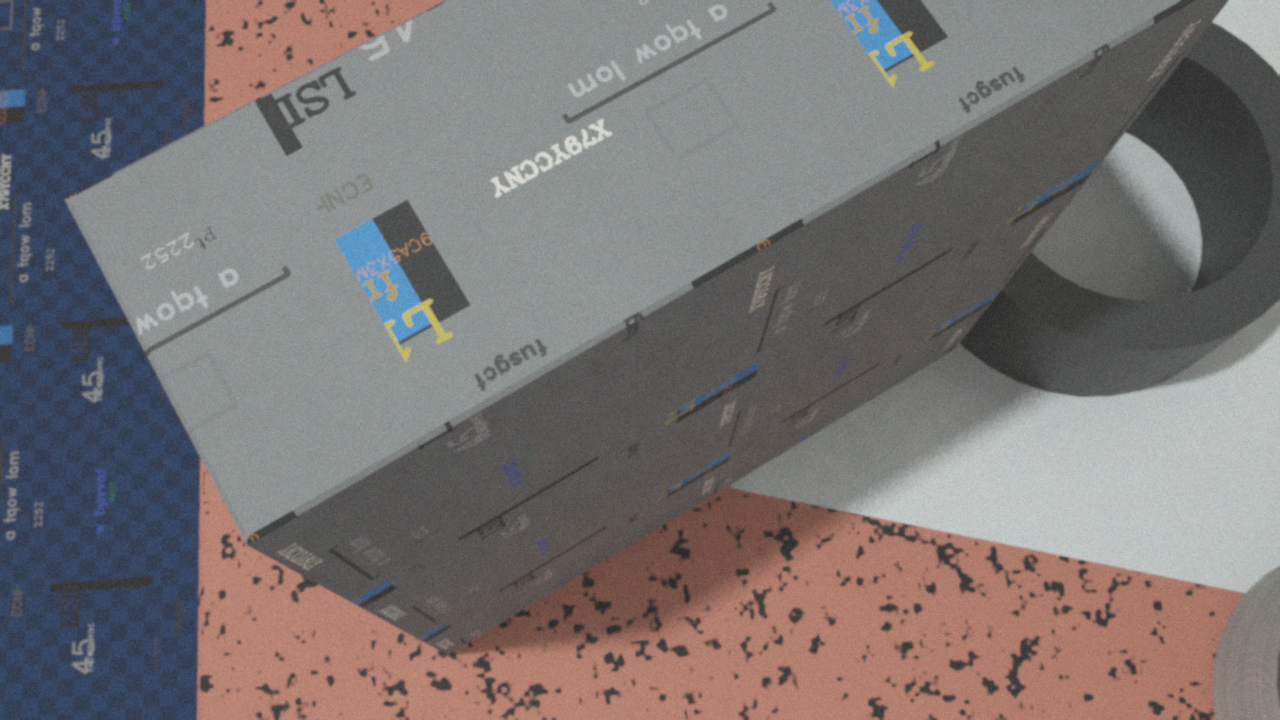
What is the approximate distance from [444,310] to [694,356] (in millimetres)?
53

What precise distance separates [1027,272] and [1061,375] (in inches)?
1.59

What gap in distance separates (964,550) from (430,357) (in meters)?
0.24

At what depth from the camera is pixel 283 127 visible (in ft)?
0.65

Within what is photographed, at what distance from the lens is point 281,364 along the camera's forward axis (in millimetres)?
189

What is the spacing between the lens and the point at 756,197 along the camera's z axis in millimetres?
196

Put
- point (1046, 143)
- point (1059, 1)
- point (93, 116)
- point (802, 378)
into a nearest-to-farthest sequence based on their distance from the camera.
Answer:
point (1059, 1), point (1046, 143), point (802, 378), point (93, 116)

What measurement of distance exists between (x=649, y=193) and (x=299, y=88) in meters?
0.05

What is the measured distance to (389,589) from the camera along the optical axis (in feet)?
0.85

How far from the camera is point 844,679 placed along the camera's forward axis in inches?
14.96

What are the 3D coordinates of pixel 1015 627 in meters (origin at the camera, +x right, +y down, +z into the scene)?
(0.105, 0.075, 0.384)

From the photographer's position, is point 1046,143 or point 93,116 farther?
point 93,116

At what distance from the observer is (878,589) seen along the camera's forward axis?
0.39m

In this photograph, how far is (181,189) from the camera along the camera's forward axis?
0.20 metres

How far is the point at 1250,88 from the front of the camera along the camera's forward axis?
377 millimetres

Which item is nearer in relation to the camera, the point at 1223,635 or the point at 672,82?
the point at 672,82

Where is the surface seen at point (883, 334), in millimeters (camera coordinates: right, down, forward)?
(56, -6, 314)
